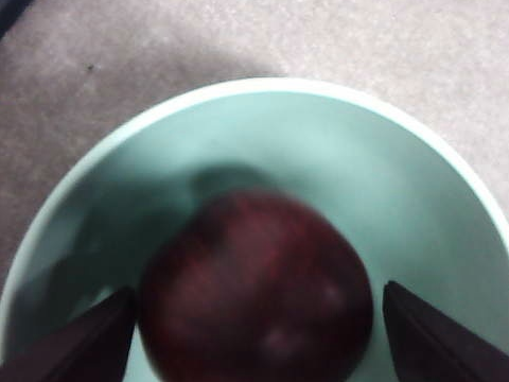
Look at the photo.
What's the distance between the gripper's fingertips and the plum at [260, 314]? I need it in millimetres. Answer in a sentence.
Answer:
The fingertips are 25 millimetres from the plum at [260, 314].
